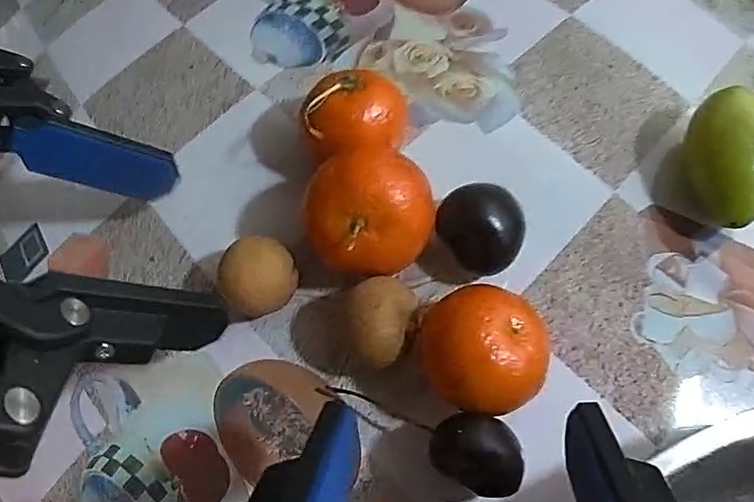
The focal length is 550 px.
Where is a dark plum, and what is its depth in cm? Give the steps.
Location: (476, 453)
Endpoints: (436, 426), (523, 478)
Size in pixels = √((523 - 436)² + (478 - 426)²) = 101 px
Actual size ≈ 2.7 cm
Distance = focal length × actual size / size in pixels = 550 × 2.7 / 101 = 14.7 cm
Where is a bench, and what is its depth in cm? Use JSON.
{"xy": [592, 58], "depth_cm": 21.3}
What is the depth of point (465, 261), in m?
0.167
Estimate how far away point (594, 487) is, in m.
0.096
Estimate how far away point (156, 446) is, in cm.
15.1
